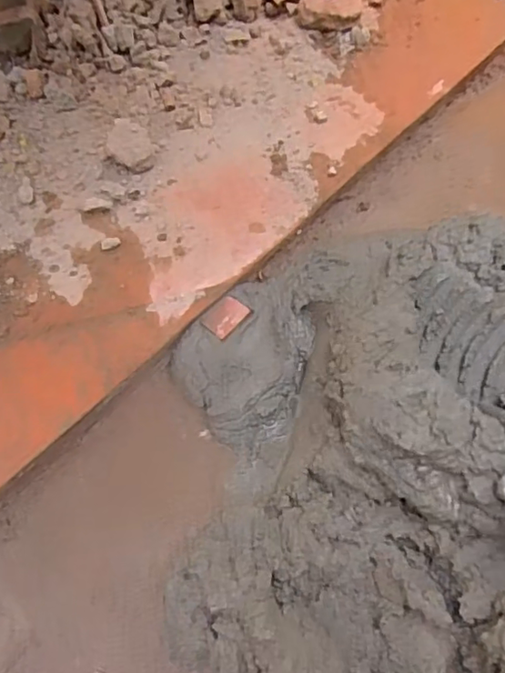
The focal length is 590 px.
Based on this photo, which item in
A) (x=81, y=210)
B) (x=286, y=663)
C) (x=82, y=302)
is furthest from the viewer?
(x=81, y=210)

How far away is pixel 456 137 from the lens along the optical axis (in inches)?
35.35

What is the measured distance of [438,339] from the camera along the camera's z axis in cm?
63.0

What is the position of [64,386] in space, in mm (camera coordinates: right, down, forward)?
(-208, 56, 644)

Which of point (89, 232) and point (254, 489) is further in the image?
point (89, 232)

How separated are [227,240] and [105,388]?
0.24 metres

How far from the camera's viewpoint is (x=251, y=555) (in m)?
0.54

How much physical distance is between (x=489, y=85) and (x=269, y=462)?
73.4 centimetres

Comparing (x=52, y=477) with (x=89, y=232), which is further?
(x=89, y=232)

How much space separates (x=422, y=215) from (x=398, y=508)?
1.443 feet

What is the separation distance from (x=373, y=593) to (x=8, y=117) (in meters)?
0.80

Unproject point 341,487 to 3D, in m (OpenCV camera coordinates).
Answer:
(0.086, 0.145, 0.565)

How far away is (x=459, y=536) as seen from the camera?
0.52 meters

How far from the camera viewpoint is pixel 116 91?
88.4cm

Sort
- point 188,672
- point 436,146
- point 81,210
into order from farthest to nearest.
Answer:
1. point 436,146
2. point 81,210
3. point 188,672

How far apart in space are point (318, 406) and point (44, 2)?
757 mm

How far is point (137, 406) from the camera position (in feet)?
2.21

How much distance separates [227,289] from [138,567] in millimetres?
325

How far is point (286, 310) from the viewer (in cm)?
71.1

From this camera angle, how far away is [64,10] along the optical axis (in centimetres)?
91.3

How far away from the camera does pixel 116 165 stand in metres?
0.81

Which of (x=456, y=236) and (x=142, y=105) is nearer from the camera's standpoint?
(x=456, y=236)

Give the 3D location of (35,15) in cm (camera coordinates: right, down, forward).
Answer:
(-32.8, -48.3, 89.3)
